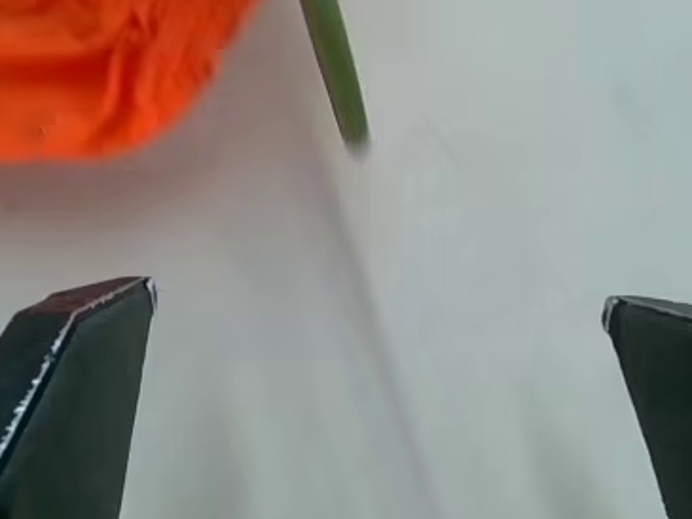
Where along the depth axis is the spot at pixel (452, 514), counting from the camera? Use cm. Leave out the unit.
14.9
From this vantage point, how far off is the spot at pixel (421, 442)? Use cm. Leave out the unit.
15.7
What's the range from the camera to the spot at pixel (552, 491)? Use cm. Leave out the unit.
15.3
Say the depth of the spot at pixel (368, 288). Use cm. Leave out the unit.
17.7
